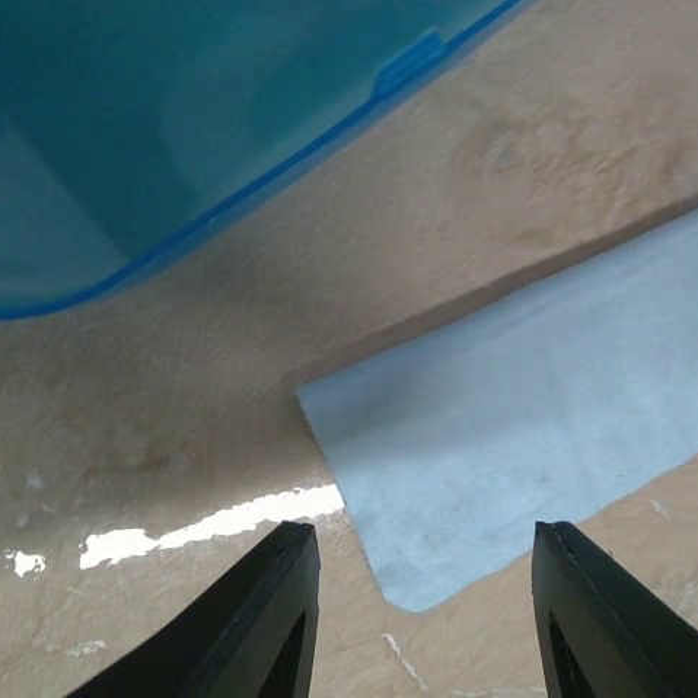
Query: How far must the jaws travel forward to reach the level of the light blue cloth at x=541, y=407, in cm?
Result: Approximately 4.9 cm.
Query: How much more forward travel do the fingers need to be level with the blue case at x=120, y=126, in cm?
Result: Approximately 3.4 cm.
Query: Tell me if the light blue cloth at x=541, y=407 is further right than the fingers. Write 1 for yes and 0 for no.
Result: 1
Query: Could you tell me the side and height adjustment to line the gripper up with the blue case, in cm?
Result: Left by 5.4 cm, up by 6.4 cm.
